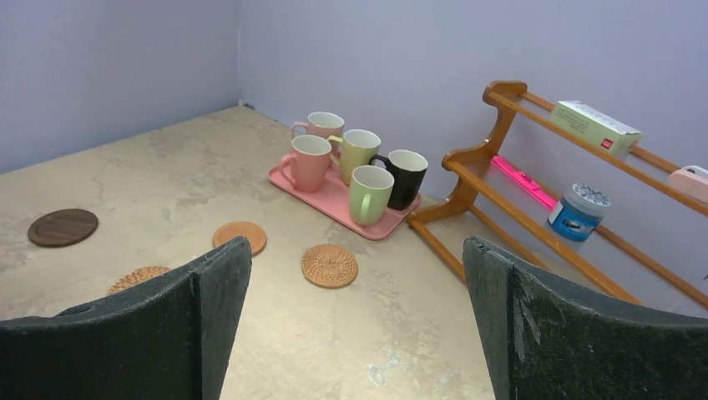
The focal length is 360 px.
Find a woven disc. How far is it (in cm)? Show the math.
Position in the image: (331, 268)
Opposite edges: (301, 266), (356, 266)
Apparent size = 356 − 301 = 55 px
Real size ≈ 9.5 cm
Distance = focal length × real size ÷ apparent size = 360 × 9.5 ÷ 55 = 62.2 cm
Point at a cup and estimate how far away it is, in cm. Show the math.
Position in the image: (372, 179)
Opposite edges: (349, 193), (388, 199)
Apparent size = √((388 − 349)² + (199 − 193)²) = 39 px
Real size ≈ 7.4 cm
Distance = focal length × real size ÷ apparent size = 360 × 7.4 ÷ 39 = 68.3 cm
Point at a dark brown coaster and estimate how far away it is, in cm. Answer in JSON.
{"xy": [65, 227], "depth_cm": 58.5}
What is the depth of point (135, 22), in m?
0.769
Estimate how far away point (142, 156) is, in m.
0.781
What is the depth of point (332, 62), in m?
0.893
